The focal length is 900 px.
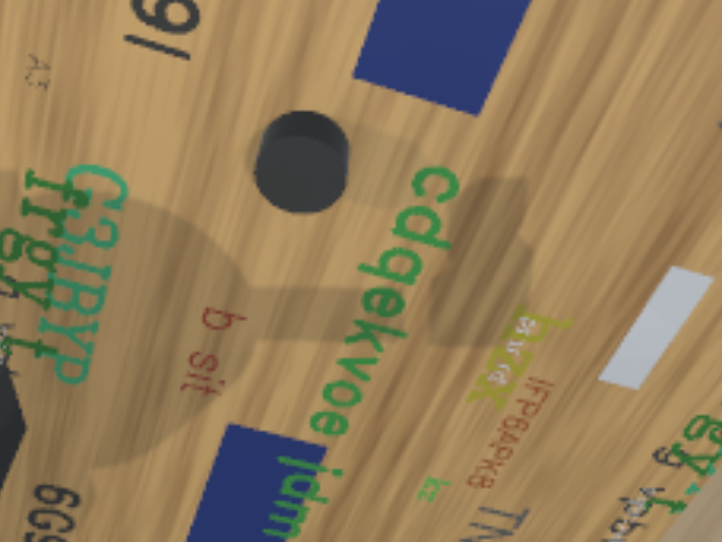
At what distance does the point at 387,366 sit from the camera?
0.236 m

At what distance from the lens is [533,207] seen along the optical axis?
0.667 ft

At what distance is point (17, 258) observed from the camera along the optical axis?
0.717 ft

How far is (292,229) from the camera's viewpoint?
21.0 centimetres

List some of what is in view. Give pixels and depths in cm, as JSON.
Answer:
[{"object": "cap", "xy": [302, 163], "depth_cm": 18.5}]

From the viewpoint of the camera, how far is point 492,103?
187 mm

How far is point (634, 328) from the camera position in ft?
0.737

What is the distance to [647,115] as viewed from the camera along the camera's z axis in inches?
7.37
